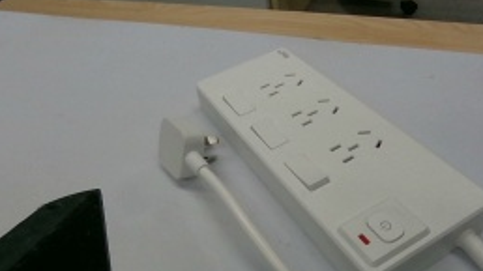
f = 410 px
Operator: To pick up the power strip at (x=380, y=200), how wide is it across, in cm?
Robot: about 8.8 cm
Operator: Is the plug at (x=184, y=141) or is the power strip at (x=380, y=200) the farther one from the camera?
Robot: the plug
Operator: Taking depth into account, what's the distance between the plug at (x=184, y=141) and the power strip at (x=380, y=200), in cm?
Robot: about 12.7 cm
